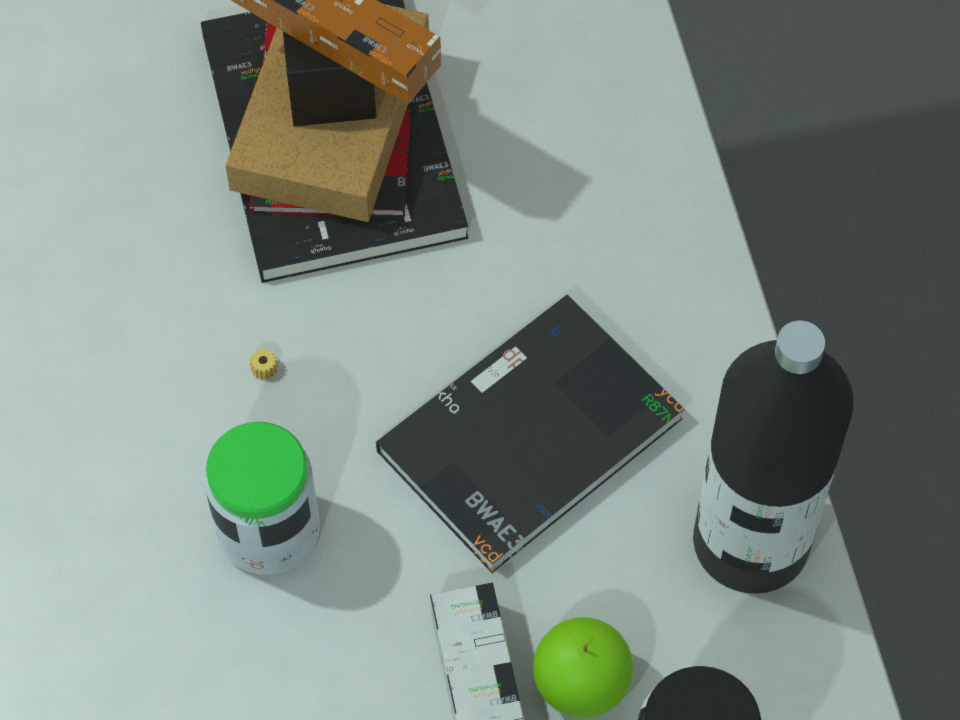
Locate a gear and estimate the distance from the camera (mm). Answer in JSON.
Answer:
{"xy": [263, 364], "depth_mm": 1841}

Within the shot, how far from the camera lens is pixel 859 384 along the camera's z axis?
2.686 m

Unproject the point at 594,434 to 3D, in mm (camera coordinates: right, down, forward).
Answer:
(87, 56, 1808)

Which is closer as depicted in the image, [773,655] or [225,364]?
[773,655]

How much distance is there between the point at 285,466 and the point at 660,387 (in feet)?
1.026

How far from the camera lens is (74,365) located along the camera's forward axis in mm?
1856

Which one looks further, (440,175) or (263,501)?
(440,175)

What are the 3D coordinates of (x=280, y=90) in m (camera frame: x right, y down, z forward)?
(-0.158, -0.214, 1.895)

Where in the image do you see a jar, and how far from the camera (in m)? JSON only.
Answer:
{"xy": [262, 498], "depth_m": 1.679}

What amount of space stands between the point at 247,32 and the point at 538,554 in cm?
52.0

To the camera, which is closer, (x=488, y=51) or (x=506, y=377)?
(x=506, y=377)

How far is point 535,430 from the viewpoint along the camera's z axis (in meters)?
1.810

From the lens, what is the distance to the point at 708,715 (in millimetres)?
1578

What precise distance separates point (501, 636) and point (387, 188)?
0.393 meters

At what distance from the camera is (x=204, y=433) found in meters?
1.829

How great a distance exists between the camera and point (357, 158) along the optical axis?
186.5 centimetres

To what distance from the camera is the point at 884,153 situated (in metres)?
2.832

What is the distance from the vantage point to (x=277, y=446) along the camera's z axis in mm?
1698

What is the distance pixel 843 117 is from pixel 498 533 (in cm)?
123.7
